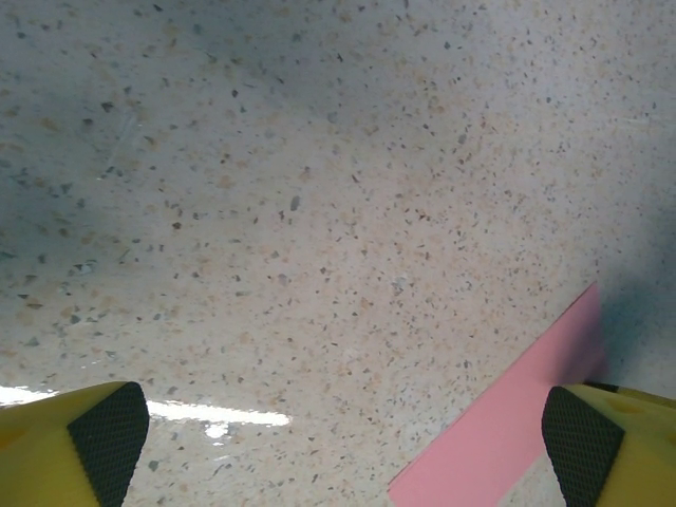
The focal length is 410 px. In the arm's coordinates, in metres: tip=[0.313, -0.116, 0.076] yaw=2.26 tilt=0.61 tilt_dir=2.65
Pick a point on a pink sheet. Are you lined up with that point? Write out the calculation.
Pink sheet: pixel (472, 464)
Going straight down, the gripper lands at: (243, 309)
Offset right in the image ≈ 0.135 m
Offset up in the image ≈ -0.130 m
Image right, in the arm's axes = (cos(yaw), sin(yaw)) = (cos(2.26), sin(2.26)) = (-0.636, 0.772)
Image up, in the arm's axes = (-sin(yaw), cos(yaw)) = (-0.772, -0.636)
Move = offset right × image right + offset up × image up = 0.135 × (-0.636, 0.772) + (-0.130) × (-0.772, -0.636) = (0.014, 0.187) m
New position = tip + move = (0.313, -0.116) + (0.014, 0.187) = (0.327, 0.071) m
Length of the move = √(0.014² + 0.187²) = 0.188 m
Lined up (within 0.02 m)? 0.188 ≥ 0.02, so no
